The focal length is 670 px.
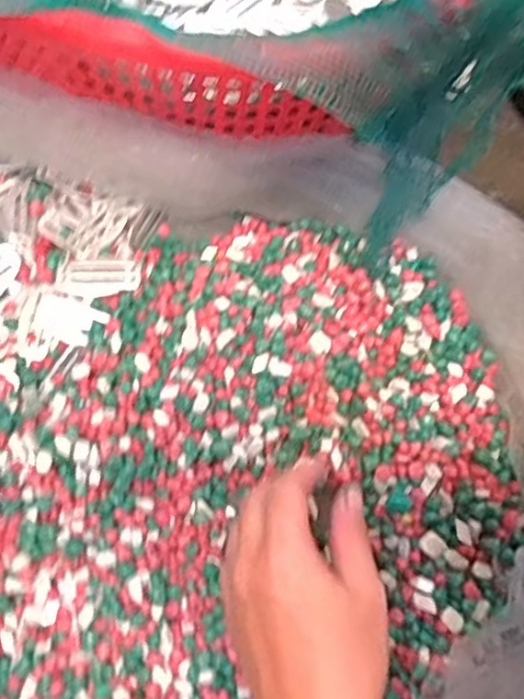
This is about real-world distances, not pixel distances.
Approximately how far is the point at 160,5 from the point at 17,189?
0.659 ft

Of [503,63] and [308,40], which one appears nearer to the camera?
[308,40]

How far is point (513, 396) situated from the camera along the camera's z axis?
525 millimetres

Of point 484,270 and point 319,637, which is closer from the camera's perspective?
point 319,637

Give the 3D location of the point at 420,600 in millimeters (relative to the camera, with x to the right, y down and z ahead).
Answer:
(108, 174, 494)

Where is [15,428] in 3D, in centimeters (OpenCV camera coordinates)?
(-18.3, 5.7, 48.4)

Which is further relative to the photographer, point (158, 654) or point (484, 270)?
point (484, 270)

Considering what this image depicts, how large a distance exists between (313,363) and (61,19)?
11.79 inches

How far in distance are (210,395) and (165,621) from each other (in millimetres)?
159

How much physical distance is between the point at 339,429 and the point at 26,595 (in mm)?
259

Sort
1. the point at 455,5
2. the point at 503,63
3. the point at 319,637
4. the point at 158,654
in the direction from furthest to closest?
the point at 503,63 > the point at 158,654 > the point at 455,5 > the point at 319,637

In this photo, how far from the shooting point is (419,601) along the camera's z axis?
1.620 feet

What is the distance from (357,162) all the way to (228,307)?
0.534 feet

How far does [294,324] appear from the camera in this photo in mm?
527

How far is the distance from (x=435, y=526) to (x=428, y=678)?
0.327ft

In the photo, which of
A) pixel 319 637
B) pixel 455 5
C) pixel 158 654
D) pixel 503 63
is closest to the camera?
pixel 319 637

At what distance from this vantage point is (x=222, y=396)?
0.511 meters

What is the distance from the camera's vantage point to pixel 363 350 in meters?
0.554

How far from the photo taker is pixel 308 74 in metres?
0.386

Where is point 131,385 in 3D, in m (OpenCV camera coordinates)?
(-0.099, 0.026, 0.498)

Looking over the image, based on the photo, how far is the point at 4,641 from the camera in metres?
0.457

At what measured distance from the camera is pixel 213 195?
0.545 m

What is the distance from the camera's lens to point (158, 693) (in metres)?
0.457
